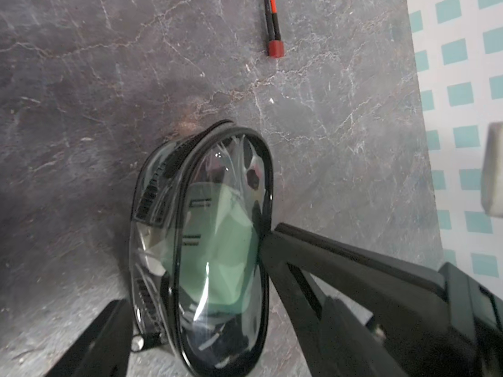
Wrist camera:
the black-rimmed oval pouch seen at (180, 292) offset left or right of the jaws: 0.6 inches to the left
the black-rimmed oval pouch approach depth from the fingertips: 0.8 inches
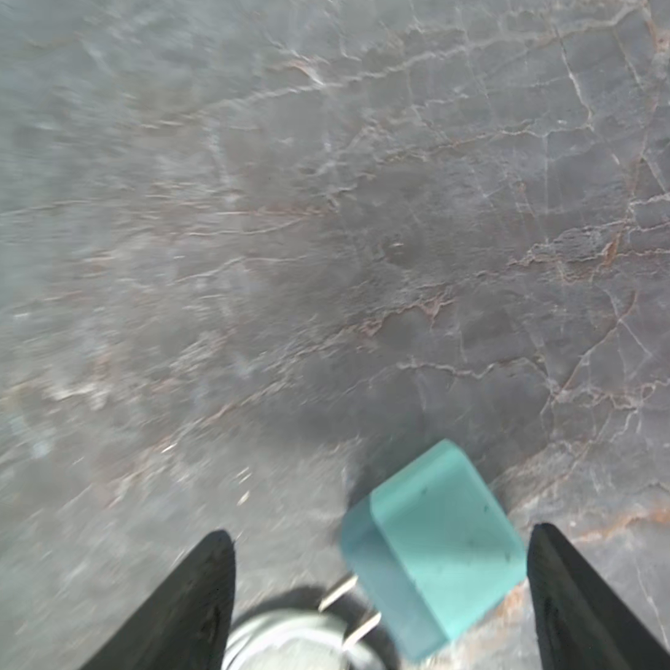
the teal cube charger offset left or right of the jaws: 0.6 inches to the right
the teal cube charger approach depth from the fingertips: 0.7 inches
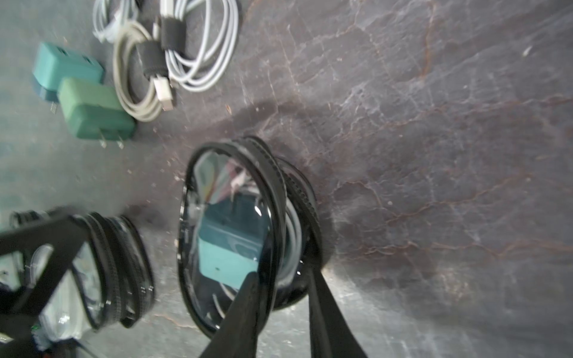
the teal charger seen at (60, 62) offset left or right of the jaws: 8.0 inches to the left
the teal charger seen at (60, 62) approach depth from the fingertips: 5.5 inches
